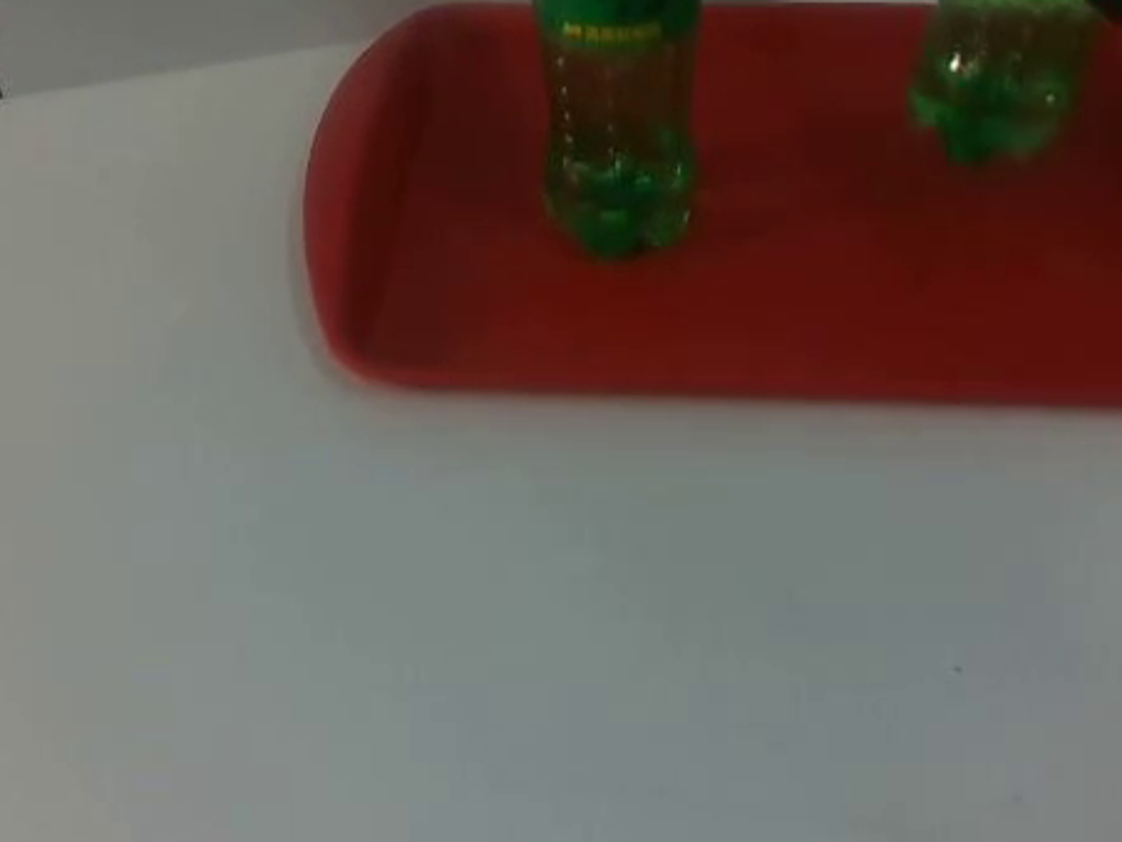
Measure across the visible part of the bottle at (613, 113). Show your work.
Physical span: about 5.2 cm
Edge pixels: (552, 113), (688, 113)
Span in pixels = 688 - 552 = 136 px
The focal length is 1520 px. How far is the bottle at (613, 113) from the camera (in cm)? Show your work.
Distance = focal length * physical span / span in pixels = 1520 * 5.2 / 136 = 58.1 cm
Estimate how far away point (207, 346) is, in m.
0.600
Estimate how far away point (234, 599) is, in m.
0.517
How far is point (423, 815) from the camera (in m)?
0.461
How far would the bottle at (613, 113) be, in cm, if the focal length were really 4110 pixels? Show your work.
Distance = focal length * physical span / span in pixels = 4110 * 5.2 / 136 = 157.1 cm
